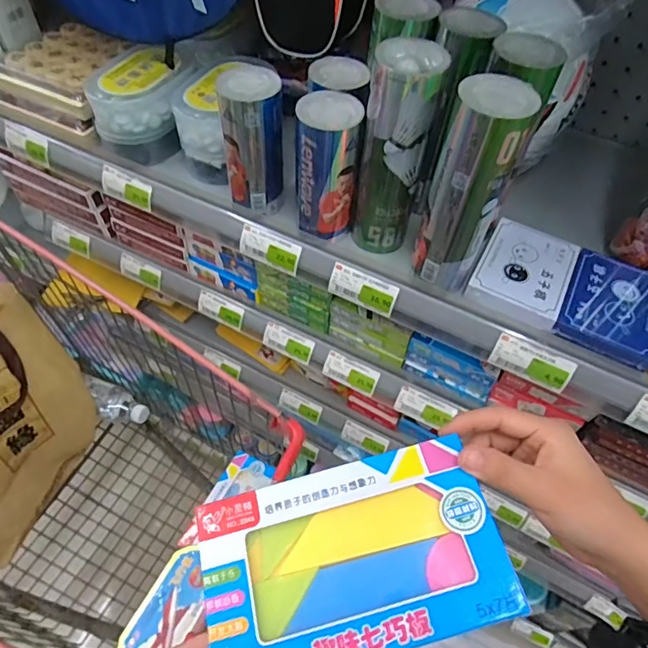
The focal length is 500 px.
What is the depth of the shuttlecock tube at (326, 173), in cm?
53.7
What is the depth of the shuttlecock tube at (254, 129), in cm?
55.9
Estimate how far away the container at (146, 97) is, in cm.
65.8
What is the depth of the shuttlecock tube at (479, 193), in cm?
47.0
